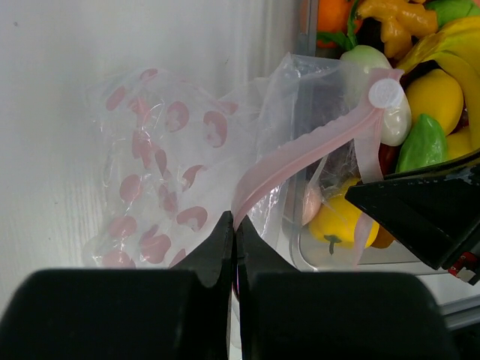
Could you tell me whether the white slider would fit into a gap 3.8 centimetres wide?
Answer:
yep
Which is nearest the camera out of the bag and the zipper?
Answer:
the zipper
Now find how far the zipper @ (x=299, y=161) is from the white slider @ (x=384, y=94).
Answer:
6.2 centimetres
